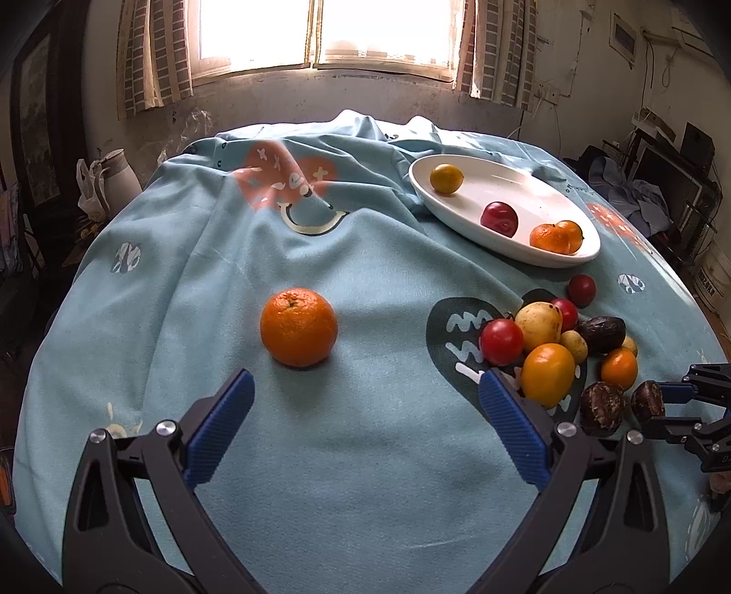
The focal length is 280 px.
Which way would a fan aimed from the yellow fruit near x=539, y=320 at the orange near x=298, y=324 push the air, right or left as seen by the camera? left
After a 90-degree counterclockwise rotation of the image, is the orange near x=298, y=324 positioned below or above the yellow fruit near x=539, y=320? below
